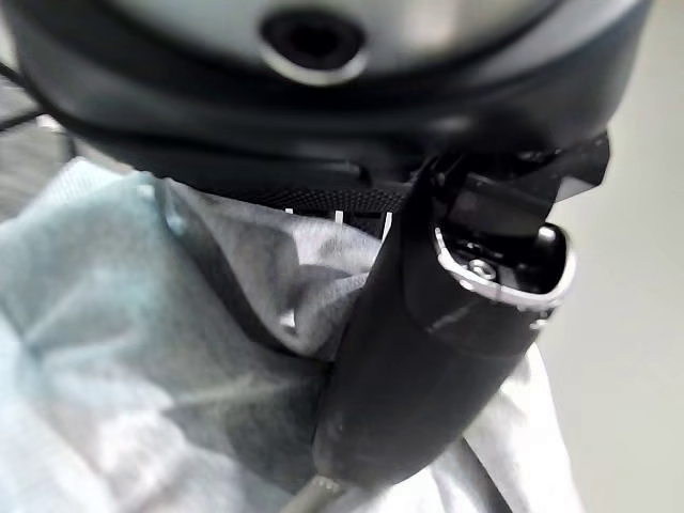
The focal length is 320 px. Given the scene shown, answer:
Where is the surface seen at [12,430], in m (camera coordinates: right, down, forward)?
(-0.100, 0.047, 0.091)

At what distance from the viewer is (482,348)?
0.210 feet

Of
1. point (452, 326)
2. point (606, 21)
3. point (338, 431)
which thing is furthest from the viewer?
point (338, 431)

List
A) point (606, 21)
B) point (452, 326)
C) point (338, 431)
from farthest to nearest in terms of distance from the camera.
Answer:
point (338, 431)
point (452, 326)
point (606, 21)

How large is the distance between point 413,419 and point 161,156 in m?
0.08

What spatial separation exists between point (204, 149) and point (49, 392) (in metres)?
0.10

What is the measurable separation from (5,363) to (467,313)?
136 millimetres

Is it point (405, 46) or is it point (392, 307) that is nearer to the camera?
point (405, 46)

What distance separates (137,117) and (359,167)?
4.0 centimetres

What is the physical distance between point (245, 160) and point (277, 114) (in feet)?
0.04

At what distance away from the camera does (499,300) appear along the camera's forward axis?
58 millimetres

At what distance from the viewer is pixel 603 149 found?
0.07 metres

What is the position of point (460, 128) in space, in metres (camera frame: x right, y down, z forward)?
(0.018, -0.024, 0.056)

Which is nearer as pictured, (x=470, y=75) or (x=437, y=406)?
(x=470, y=75)

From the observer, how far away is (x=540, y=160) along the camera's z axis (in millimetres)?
66

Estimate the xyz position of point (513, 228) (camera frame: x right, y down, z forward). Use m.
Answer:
(0.033, -0.009, 0.068)

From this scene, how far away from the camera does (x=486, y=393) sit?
74 mm

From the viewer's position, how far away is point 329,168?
2.59 inches

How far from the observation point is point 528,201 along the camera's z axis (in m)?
0.06

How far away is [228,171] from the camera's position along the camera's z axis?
0.07 m

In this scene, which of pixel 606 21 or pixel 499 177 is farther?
pixel 499 177

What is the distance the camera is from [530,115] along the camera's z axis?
5.4 centimetres
